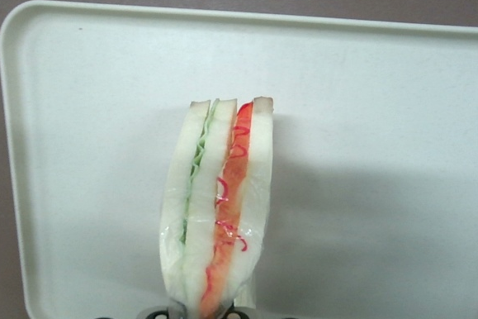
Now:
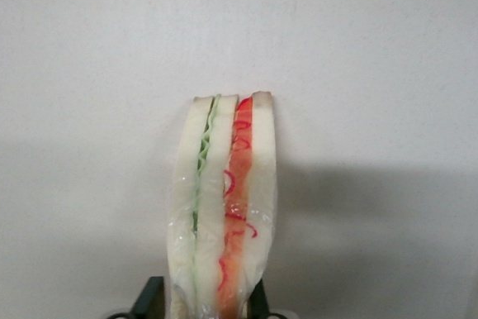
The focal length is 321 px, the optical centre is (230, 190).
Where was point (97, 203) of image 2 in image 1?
[155, 215]
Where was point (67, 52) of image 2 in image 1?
[140, 85]
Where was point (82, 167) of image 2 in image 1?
[145, 183]
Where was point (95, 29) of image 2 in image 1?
[167, 67]
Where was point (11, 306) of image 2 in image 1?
[68, 301]
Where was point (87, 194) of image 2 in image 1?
[147, 207]
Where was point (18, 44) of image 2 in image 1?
[97, 76]
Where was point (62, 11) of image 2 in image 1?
[139, 51]
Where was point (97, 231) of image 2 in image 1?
[153, 239]
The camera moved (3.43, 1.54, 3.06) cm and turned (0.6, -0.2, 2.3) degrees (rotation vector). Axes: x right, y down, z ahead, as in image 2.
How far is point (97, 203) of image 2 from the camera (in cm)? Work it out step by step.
Same point in image 1: (155, 215)
Lens distortion: small
Corrected for the turn = (155, 215) rotated by (-0.6, 0.2, -2.3) degrees = (157, 221)
Parallax in x = 157 − 97 = 60 px
Pixels from centre = 157 − 230 = -73 px
Depth = (focal length × move right − pixels from centre × move ahead) / parallax = (321 × 3.43 − (-73) × 3.06) / 60 = (1101.03 − (-223.38)) / 60 = 1324.41 / 60 = 22.1 cm
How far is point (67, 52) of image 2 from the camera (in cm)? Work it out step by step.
Same point in image 1: (140, 85)
Lens distortion: small
Corrected for the turn = (140, 85) rotated by (-0.6, 0.2, -2.3) degrees = (137, 92)
Parallax in x = 137 − 67 = 70 px
Pixels from centre = 137 − 230 = -93 px
Depth = (focal length × move right − pixels from centre × move ahead) / parallax = (321 × 3.43 − (-93) × 3.06) / 70 = (1101.03 − (-284.58)) / 70 = 1385.61 / 70 = 19.8 cm
